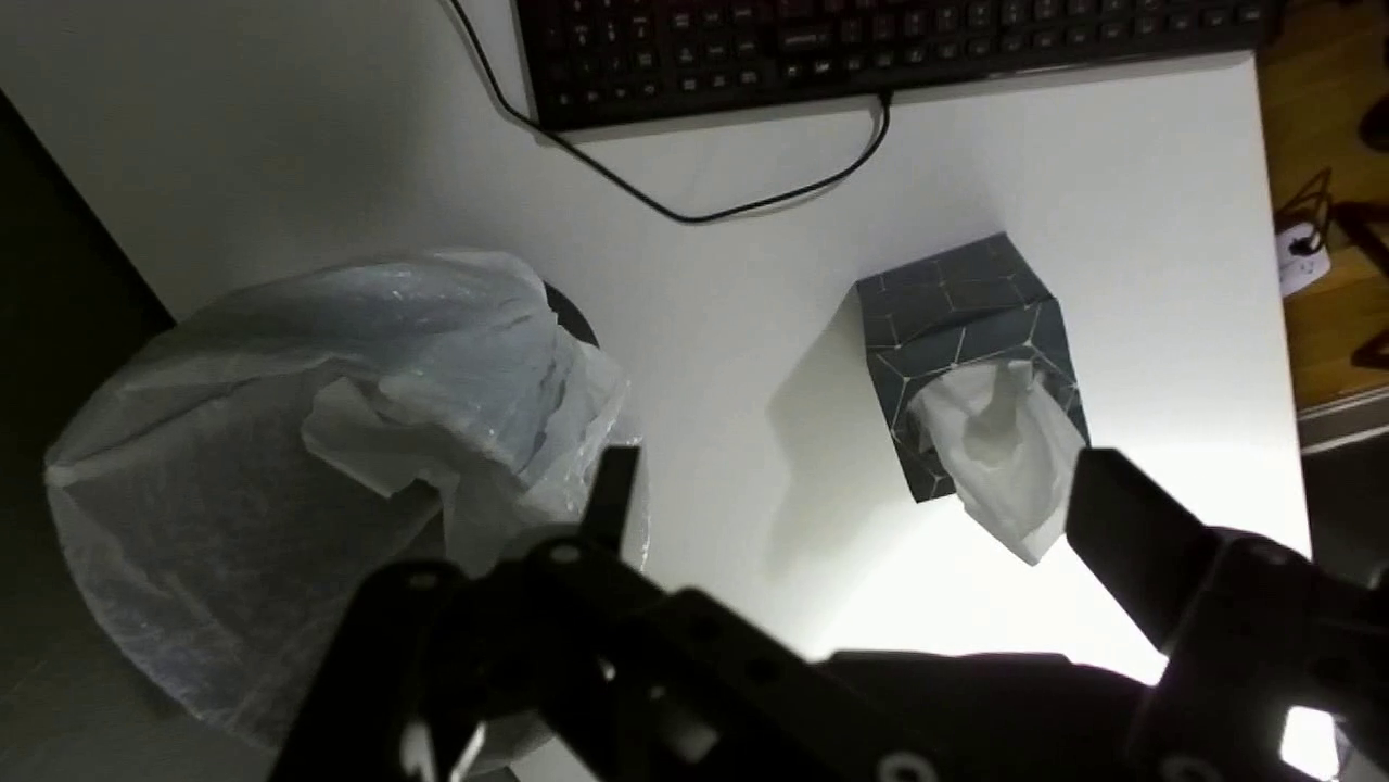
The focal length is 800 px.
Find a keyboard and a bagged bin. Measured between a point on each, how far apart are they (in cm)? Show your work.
Keyboard: pixel (634, 61), depth ~ 51.2 cm
Bagged bin: pixel (364, 421), depth ~ 55.7 cm
Gap across the image ~ 30.3 cm
Depth gap = 55.7 - 51.2 = 4.5 cm
Straight-line distance = sqrt(gap across the image**2 + depth gap**2) = sqrt(30.3**2 + 4.5**2) = 30.6 cm
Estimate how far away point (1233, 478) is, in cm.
62.9
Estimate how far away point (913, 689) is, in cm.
9.0
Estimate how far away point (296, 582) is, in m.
0.515
